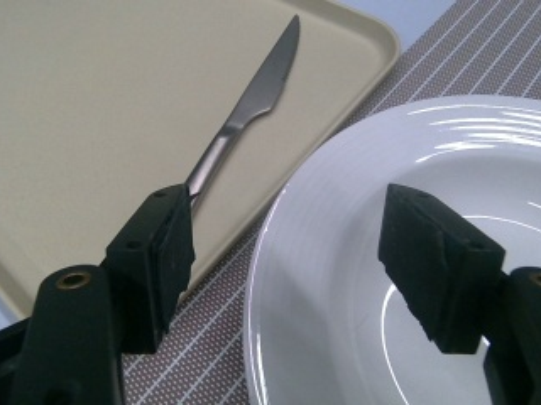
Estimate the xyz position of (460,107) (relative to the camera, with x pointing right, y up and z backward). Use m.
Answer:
(0.090, 0.045, -0.176)

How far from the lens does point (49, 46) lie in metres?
0.255

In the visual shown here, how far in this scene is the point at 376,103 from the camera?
22.5 cm

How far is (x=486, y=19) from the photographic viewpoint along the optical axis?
0.864 ft

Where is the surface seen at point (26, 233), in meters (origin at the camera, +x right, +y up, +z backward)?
(-0.125, -0.016, -0.183)

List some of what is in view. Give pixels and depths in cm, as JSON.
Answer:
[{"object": "tray", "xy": [27, 102], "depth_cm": 22.9}, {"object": "placemat", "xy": [218, 324], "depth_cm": 16.2}, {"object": "knife", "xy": [256, 102], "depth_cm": 22.1}]

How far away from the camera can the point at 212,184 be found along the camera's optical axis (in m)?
0.196

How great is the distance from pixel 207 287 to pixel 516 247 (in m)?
0.142

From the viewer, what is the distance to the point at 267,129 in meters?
0.214

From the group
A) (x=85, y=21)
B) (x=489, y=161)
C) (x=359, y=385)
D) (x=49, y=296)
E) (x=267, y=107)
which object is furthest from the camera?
(x=85, y=21)

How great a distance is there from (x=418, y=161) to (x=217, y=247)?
102 millimetres

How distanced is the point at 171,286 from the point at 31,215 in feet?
0.493

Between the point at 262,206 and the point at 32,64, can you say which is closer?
the point at 262,206

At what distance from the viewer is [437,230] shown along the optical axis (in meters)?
0.079

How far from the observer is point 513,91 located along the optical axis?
0.228m

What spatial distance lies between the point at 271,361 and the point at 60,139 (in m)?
0.180

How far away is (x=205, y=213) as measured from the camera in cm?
18.7

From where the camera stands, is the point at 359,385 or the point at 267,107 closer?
the point at 359,385
